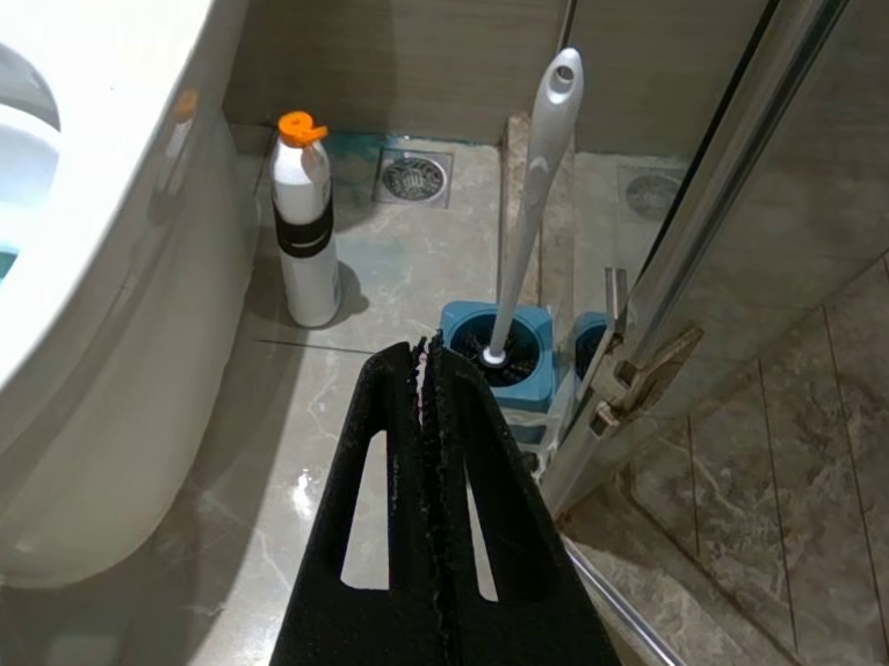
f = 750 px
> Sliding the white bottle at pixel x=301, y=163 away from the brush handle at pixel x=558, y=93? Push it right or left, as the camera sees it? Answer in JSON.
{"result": "left"}
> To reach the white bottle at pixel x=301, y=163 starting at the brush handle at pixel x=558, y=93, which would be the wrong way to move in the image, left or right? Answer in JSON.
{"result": "right"}
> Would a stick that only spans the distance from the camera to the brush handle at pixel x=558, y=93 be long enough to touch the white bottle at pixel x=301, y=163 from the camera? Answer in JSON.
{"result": "no"}
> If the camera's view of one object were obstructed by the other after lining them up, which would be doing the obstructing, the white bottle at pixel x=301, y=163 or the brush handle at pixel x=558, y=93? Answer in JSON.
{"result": "the brush handle"}
